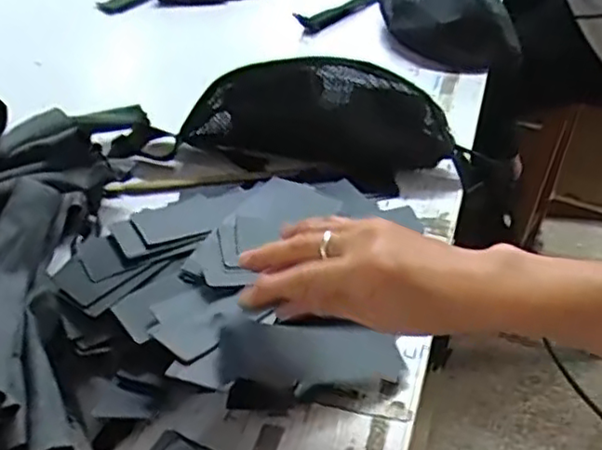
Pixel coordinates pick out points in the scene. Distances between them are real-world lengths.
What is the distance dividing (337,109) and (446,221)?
6.54 inches

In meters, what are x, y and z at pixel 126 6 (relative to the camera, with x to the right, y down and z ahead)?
(-0.287, -0.360, 1.091)

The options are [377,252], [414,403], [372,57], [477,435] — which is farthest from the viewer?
[477,435]

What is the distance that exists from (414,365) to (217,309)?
15.5 cm

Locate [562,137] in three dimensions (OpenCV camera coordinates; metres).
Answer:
(0.556, -0.187, 1.375)

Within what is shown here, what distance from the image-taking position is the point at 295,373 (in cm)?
46.0

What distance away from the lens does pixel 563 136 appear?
4.492ft

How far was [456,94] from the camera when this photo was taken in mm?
852

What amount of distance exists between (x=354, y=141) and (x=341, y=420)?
1.042 ft

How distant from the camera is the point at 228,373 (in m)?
0.429

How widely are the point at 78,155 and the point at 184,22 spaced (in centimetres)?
58.2

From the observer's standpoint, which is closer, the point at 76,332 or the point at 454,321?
the point at 454,321

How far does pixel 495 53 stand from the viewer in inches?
32.81

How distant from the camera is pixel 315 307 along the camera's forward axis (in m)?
0.390

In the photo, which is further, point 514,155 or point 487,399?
point 514,155

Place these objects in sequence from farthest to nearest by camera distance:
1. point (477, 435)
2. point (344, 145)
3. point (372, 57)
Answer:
point (477, 435)
point (372, 57)
point (344, 145)

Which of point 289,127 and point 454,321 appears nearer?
point 454,321

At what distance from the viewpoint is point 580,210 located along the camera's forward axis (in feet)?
5.309

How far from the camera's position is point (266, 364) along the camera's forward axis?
45.2cm

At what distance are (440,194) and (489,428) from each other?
823mm

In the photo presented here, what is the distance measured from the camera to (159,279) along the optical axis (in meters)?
0.515

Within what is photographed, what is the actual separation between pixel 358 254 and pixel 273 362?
0.127 meters

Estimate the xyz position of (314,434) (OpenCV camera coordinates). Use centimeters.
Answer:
(1.0, 14.5, 45.4)
